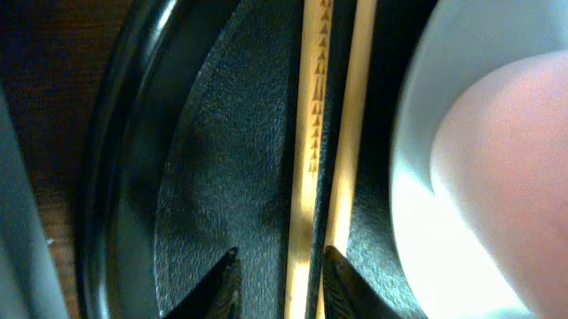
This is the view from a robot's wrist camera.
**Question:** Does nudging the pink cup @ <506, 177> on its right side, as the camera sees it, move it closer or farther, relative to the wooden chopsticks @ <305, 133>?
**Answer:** closer

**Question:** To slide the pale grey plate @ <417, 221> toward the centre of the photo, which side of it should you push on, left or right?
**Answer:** right

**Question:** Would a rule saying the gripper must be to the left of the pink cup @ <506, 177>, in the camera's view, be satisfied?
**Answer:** yes

